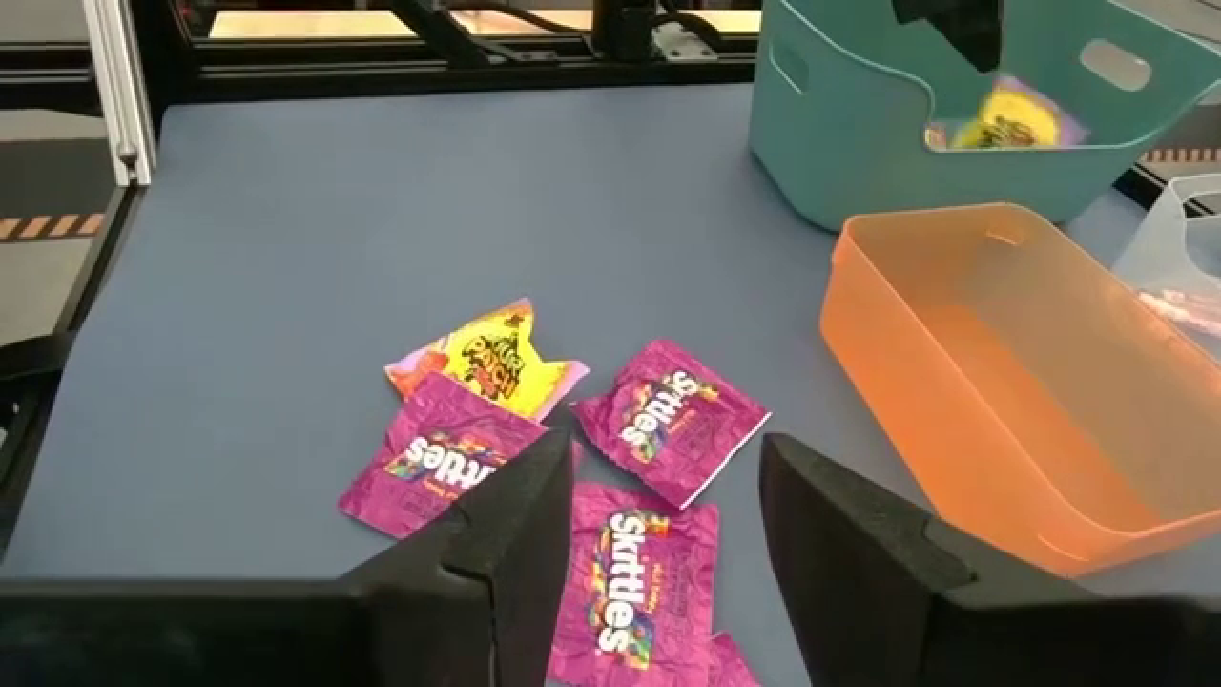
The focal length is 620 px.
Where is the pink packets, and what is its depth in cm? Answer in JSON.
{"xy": [657, 420], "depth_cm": 29.2}
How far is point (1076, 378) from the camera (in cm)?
32.2
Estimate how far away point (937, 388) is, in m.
0.263
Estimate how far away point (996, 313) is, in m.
0.363
